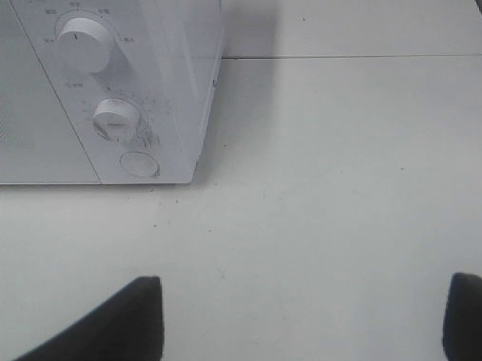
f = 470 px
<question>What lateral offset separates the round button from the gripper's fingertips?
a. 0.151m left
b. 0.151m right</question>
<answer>a. 0.151m left</answer>
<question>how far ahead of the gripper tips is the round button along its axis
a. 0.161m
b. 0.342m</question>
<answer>b. 0.342m</answer>
